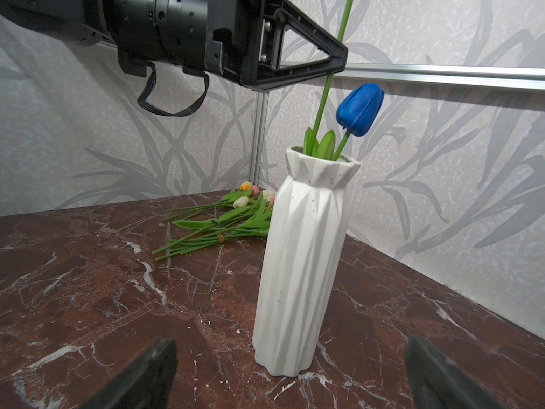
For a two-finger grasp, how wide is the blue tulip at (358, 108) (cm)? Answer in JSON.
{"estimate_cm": 3.0}
